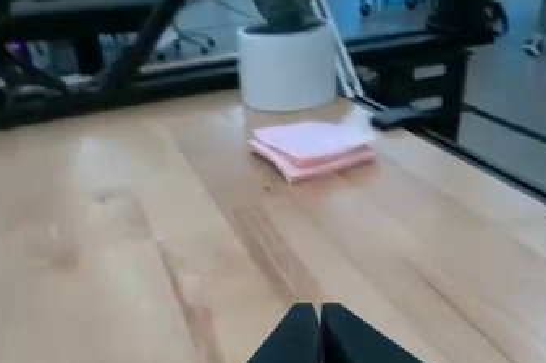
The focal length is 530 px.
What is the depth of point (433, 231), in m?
0.307
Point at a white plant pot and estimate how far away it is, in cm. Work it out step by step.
Location: (286, 65)
Edges: (238, 73), (336, 63)
Apparent size = √((336 - 238)² + (73 - 63)²) = 99 px
Real size ≈ 9.6 cm
Depth = focal length × real size / apparent size = 530 × 9.6 / 99 = 51.4 cm
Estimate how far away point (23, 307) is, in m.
0.273
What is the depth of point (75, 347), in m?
0.244
